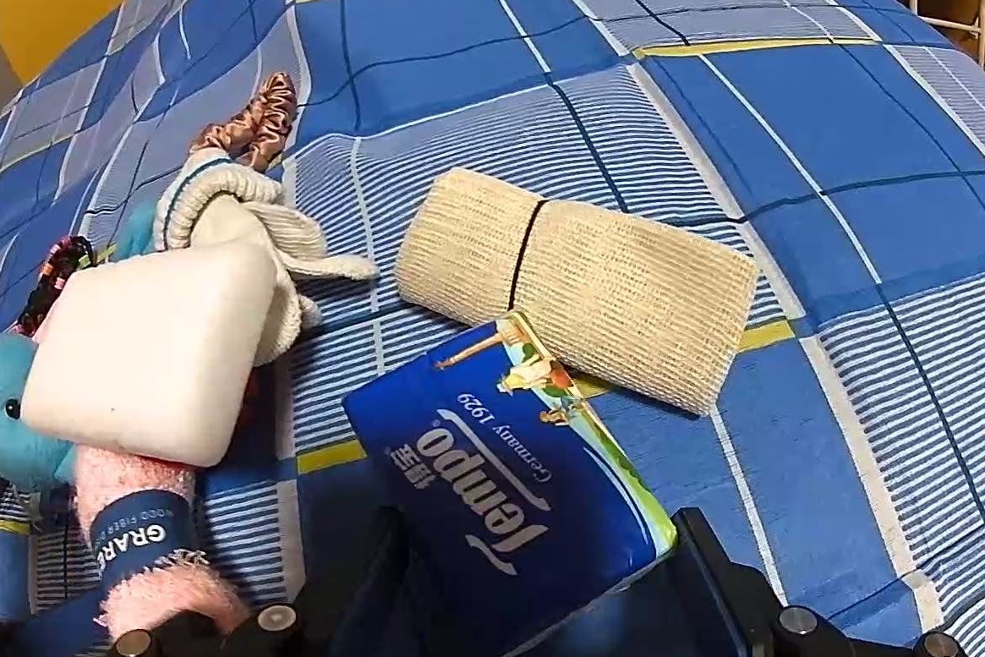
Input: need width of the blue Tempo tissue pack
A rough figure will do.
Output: 5 centimetres
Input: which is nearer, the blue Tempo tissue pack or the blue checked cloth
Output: the blue Tempo tissue pack
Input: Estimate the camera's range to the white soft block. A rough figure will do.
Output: 11 centimetres
